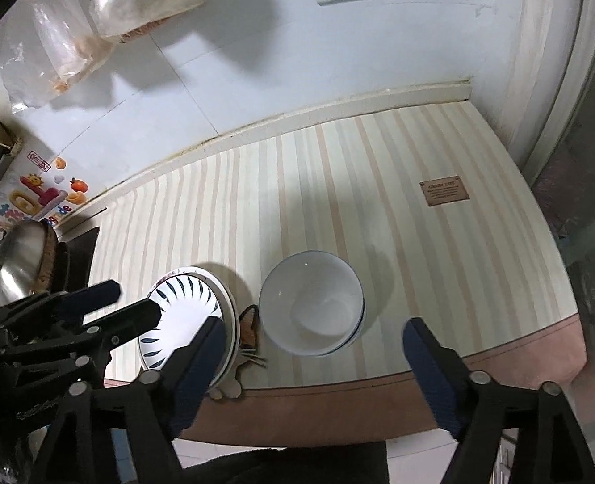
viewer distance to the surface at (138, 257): 0.503 m
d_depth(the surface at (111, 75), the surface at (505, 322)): 0.066 m
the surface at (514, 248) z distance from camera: 0.299 m
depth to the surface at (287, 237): 0.415 m
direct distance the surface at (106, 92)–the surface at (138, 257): 0.339 m
